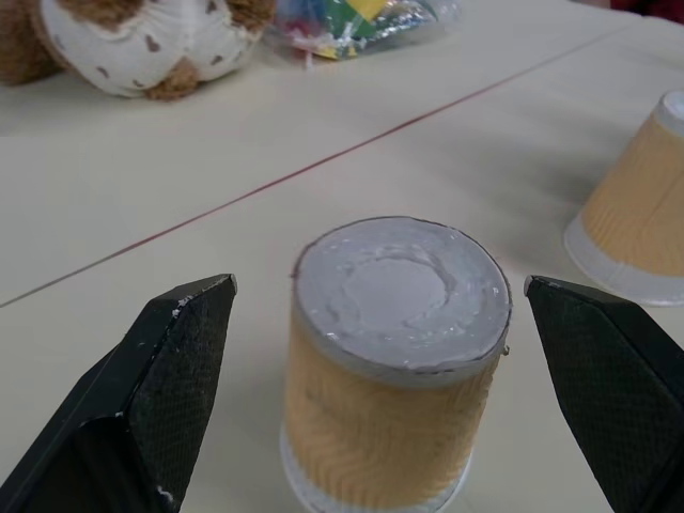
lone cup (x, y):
column 399, row 363
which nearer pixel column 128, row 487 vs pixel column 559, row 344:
pixel column 128, row 487
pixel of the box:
box not visible
